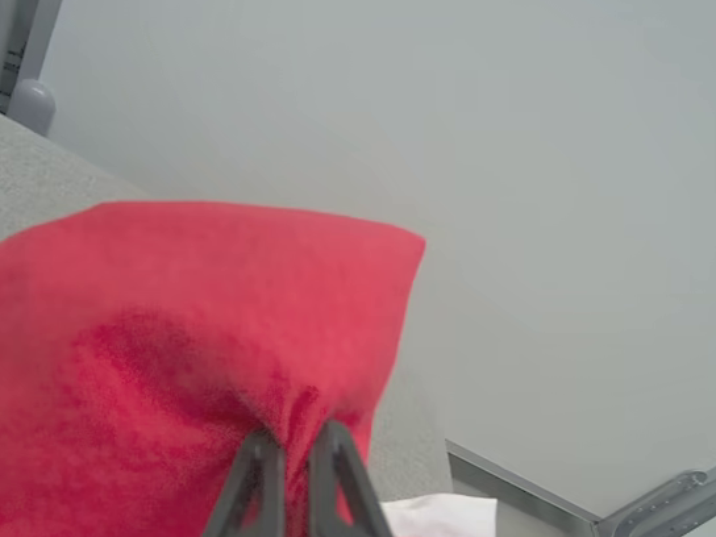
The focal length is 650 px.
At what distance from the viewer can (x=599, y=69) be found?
61.4 centimetres

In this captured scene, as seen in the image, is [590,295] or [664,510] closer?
[590,295]

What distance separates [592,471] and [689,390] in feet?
0.61

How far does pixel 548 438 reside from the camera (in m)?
0.90

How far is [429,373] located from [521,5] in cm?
43.4

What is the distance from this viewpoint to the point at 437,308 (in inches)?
30.60

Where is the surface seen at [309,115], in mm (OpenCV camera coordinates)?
(-47, -144, 641)

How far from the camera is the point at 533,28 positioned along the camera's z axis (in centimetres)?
59.4

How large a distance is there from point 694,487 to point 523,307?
0.39 m

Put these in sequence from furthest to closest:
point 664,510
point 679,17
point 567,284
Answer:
point 664,510 → point 567,284 → point 679,17

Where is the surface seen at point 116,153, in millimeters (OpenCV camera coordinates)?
(-250, -118, 666)

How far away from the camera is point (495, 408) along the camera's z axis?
871mm

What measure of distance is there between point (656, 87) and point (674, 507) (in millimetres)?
592

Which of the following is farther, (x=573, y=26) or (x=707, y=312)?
(x=707, y=312)

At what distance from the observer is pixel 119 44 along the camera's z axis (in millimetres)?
603

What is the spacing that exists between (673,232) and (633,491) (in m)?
0.45

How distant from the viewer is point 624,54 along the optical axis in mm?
606

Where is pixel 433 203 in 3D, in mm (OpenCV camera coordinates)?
(76, -64, 695)

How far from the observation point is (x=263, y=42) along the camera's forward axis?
60.2cm

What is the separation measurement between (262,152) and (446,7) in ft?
0.70

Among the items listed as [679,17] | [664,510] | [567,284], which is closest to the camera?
[679,17]

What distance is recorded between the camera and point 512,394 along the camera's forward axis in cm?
85.4

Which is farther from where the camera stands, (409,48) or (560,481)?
(560,481)
